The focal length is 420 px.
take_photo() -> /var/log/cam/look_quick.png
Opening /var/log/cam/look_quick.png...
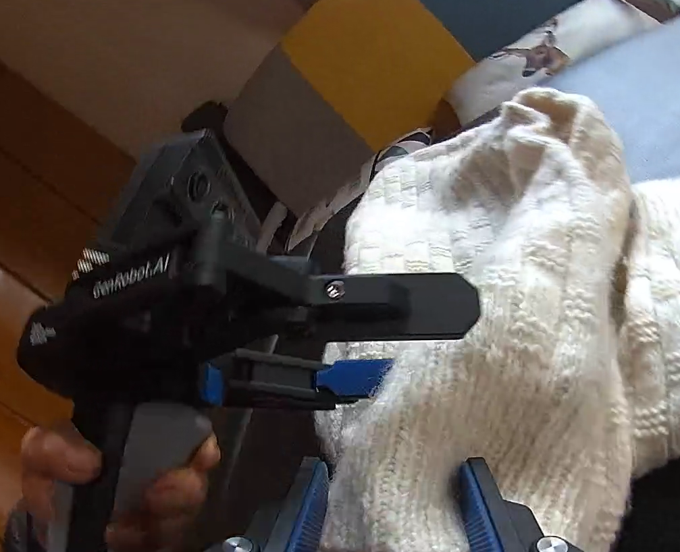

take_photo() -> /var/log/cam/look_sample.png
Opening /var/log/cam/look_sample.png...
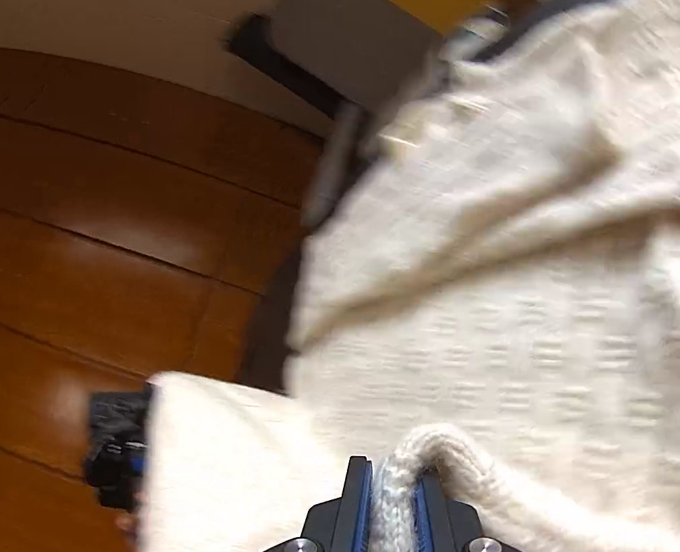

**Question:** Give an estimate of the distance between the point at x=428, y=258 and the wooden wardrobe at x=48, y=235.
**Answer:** Approximately 155.3cm

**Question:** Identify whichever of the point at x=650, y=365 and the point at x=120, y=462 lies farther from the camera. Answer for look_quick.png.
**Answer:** The point at x=650, y=365

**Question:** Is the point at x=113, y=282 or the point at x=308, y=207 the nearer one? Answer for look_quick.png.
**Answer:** The point at x=113, y=282

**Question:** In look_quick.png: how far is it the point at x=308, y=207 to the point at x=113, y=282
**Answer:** Approximately 117.8cm

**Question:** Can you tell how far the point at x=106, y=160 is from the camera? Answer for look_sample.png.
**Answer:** Approximately 144.1cm

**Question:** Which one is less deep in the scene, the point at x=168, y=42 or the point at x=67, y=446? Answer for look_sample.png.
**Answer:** The point at x=67, y=446

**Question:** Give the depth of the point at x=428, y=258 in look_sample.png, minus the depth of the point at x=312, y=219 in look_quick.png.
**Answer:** -84.4cm

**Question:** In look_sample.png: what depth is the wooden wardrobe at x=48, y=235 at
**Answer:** Approximately 128.0cm

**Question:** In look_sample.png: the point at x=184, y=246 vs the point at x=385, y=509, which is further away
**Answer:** The point at x=184, y=246

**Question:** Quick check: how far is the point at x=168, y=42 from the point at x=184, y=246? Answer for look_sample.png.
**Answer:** Approximately 84.4cm

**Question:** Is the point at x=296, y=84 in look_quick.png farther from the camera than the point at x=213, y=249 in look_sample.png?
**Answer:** No

